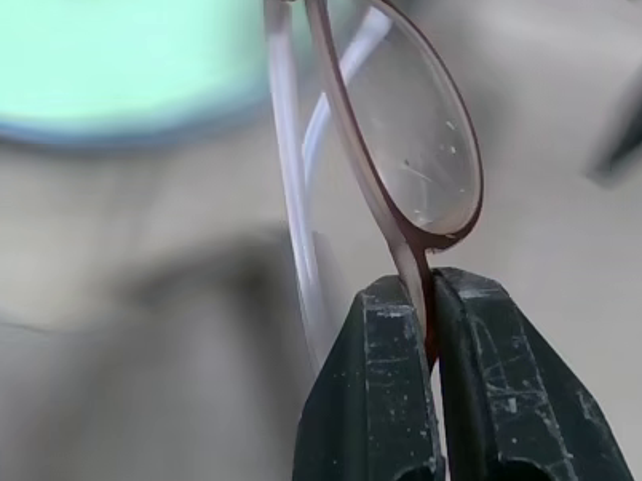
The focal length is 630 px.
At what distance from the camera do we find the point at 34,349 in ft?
0.655

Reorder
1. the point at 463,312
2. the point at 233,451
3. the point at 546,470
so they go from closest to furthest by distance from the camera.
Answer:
1. the point at 546,470
2. the point at 463,312
3. the point at 233,451

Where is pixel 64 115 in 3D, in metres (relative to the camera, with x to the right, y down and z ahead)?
(-0.087, -0.043, 0.219)

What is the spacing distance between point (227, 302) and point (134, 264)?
0.034m

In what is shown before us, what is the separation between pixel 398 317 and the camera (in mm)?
81

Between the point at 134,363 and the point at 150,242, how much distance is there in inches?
1.67

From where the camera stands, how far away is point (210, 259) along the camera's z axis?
0.708 feet

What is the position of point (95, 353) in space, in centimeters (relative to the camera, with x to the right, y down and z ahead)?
(-6.9, 3.5, 19.9)

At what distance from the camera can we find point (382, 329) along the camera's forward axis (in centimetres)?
7.8

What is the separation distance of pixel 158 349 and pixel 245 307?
0.096ft

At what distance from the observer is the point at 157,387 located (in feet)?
0.638

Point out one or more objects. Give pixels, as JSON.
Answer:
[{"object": "glasses", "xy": [396, 133]}]

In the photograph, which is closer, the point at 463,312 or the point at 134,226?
the point at 463,312

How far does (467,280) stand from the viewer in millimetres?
89

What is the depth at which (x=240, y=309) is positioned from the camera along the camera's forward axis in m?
0.207

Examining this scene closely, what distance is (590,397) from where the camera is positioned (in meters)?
0.067

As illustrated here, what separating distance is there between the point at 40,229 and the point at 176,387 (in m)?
0.074

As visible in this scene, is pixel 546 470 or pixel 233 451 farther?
pixel 233 451
